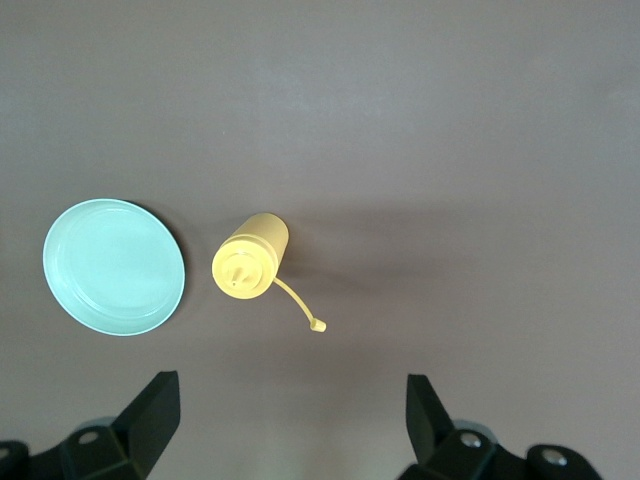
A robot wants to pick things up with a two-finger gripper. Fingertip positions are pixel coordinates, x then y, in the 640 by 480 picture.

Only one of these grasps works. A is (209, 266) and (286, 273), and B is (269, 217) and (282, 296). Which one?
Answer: A

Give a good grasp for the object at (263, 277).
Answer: [[215, 238], [280, 285]]

